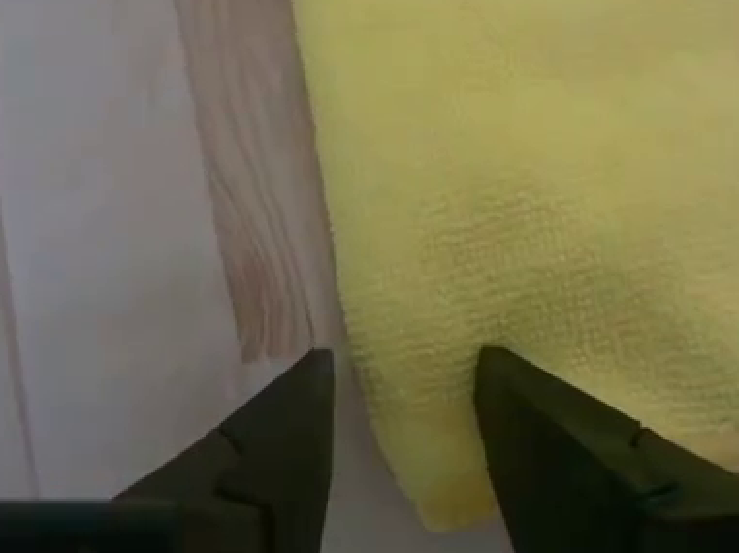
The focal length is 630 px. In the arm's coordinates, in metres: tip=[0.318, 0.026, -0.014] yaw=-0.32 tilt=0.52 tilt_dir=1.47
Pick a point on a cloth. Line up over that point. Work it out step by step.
Cloth: pixel (641, 103)
Going straight down, the gripper lands at: (406, 371)
Offset right in the image ≈ 0.041 m
Offset up in the image ≈ 0.046 m
Image right, in the arm's axes = (cos(yaw), sin(yaw)) = (cos(-0.32), sin(-0.32)) = (0.949, -0.315)
Image up, in the arm's axes = (-sin(yaw), cos(yaw)) = (0.315, 0.949)
Move = offset right · image right + offset up · image up = 0.041 · (0.949, -0.315) + 0.046 · (0.315, 0.949) = (0.053, 0.031) m
Target = tip + move = (0.318, 0.026) + (0.053, 0.031) = (0.371, 0.057) m
Length of the move = √(0.053² + 0.031²) = 0.061 m
Lined up before moving (within 0.02 m)? 0.061 ≥ 0.02, so no
